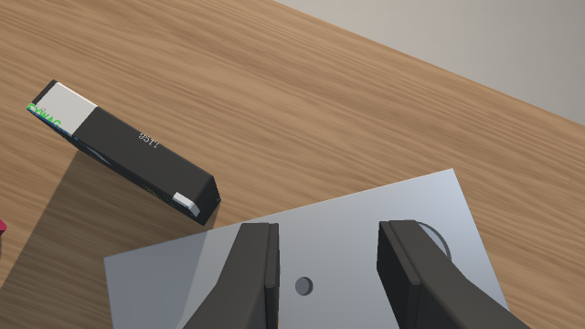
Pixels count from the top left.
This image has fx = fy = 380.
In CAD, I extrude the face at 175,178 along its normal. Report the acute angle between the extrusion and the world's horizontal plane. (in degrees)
90
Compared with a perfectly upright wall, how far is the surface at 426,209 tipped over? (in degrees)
90
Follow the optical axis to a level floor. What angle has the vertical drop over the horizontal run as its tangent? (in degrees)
72
